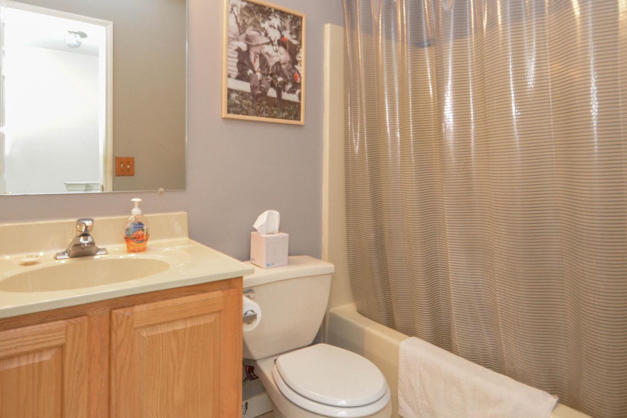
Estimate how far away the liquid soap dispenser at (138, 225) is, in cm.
123.8
